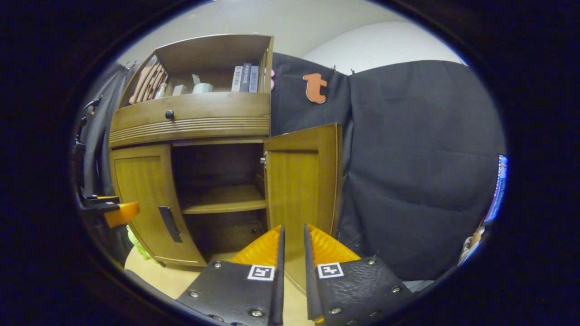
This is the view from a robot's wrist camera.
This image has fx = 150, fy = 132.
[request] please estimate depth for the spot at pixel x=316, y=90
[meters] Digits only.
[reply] 1.091
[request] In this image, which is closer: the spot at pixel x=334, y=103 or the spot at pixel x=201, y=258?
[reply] spot at pixel x=201, y=258
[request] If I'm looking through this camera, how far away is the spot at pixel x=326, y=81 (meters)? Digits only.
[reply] 1.140
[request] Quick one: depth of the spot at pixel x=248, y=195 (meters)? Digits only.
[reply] 0.514
